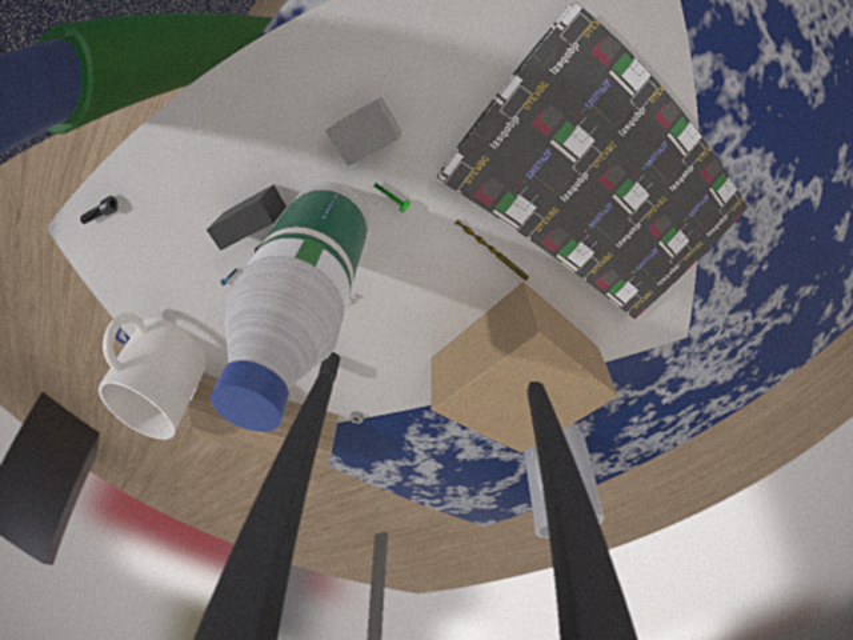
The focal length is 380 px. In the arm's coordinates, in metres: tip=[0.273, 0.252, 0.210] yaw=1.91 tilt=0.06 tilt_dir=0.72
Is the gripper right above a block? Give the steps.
Block: pixel (364, 131)
Going straight down, the gripper lands at: (431, 216)
Error right in the image ≈ -0.040 m
Error up in the image ≈ 0.065 m
Image right, in the arm's axes = (cos(yaw), sin(yaw)) = (cos(1.91), sin(1.91)) = (-0.333, 0.943)
Image up, in the arm's axes = (-sin(yaw), cos(yaw)) = (-0.943, -0.333)
Move = error right * image right + error up * image up = -0.040 * (-0.333, 0.943) + 0.065 * (-0.943, -0.333) = (-0.048, -0.059) m
Target = tip + move = (0.273, 0.252) + (-0.048, -0.059) = (0.225, 0.193) m
Distance to move = sqrt((-0.048)^2 + (-0.059)^2) = 0.076 m
Lined up (within 0.02 m)? 0.076 >= 0.02, so no
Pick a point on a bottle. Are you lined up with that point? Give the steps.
Bottle: pixel (289, 304)
Going straight down, the gripper lands at: (431, 216)
Error right in the image ≈ -0.059 m
Error up in the image ≈ 0.018 m (as if seen from straight overhead; perspective puts the point's pixel below the landing spot)
Image right, in the arm's axes = (cos(yaw), sin(yaw)) = (cos(1.91), sin(1.91)) = (-0.333, 0.943)
Image up, in the arm's axes = (-sin(yaw), cos(yaw)) = (-0.943, -0.333)
Move = error right * image right + error up * image up = -0.059 * (-0.333, 0.943) + 0.018 * (-0.943, -0.333) = (0.003, -0.062) m
Target = tip + move = (0.273, 0.252) + (0.003, -0.062) = (0.276, 0.190) m
Distance to move = sqrt(0.003^2 + (-0.062)^2) = 0.062 m
Lined up (within 0.02 m)? 0.062 >= 0.02, so no
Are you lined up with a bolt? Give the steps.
Bolt: pixel (393, 198)
Going straight down, the gripper lands at: (431, 216)
Error right in the image ≈ -0.025 m
Error up in the image ≈ 0.016 m
Image right, in the arm's axes = (cos(yaw), sin(yaw)) = (cos(1.91), sin(1.91)) = (-0.333, 0.943)
Image up, in the arm's axes = (-sin(yaw), cos(yaw)) = (-0.943, -0.333)
Move = error right * image right + error up * image up = -0.025 * (-0.333, 0.943) + 0.016 * (-0.943, -0.333) = (-0.007, -0.029) m
Target = tip + move = (0.273, 0.252) + (-0.007, -0.029) = (0.266, 0.223) m
Distance to move = sqrt((-0.007)^2 + (-0.029)^2) = 0.030 m
Lined up (within 0.02 m)? 0.030 >= 0.02, so no
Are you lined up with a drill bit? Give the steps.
Drill bit: pixel (493, 251)
Going straight down, the gripper lands at: (431, 216)
Error right in the image ≈ 0.045 m
Error up in the image ≈ -0.025 m
Image right, in the arm's axes = (cos(yaw), sin(yaw)) = (cos(1.91), sin(1.91)) = (-0.333, 0.943)
Image up, in the arm's axes = (-sin(yaw), cos(yaw)) = (-0.943, -0.333)
Move = error right * image right + error up * image up = 0.045 * (-0.333, 0.943) + (-0.025) * (-0.943, -0.333) = (0.009, 0.051) m
Target = tip + move = (0.273, 0.252) + (0.009, 0.051) = (0.282, 0.303) m
Distance to move = sqrt(0.009^2 + 0.051^2) = 0.052 m
Lined up (within 0.02 m)? 0.052 >= 0.02, so no
